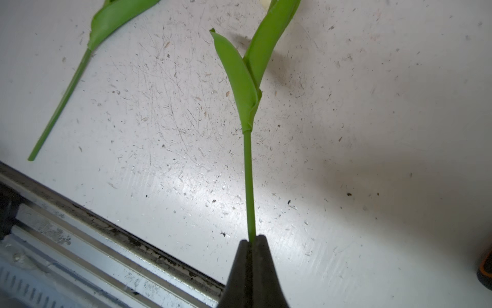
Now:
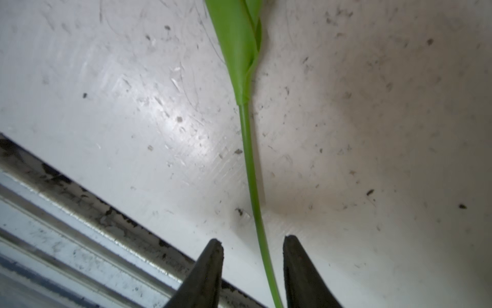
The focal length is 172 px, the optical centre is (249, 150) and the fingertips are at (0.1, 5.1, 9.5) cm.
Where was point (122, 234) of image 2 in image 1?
[167, 268]
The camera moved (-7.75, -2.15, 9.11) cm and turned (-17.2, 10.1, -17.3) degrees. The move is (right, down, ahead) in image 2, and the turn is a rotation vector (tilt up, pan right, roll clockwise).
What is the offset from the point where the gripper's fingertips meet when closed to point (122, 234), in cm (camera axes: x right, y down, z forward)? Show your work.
Same point in image 1: (167, 268)
Lens distortion: small, but non-square pixels can throw off triangulation
Depth by eye ≈ 11.9 cm
Right of the camera ≈ -8.9 cm
Down from the camera ≈ 5.4 cm
From the fingertips = (right, down, depth) − fingertips = (-8.9, 5.4, 11.9) − (0.1, 5.1, 9.5) = (-9.0, 0.3, 2.4) cm
Between the fingers? no
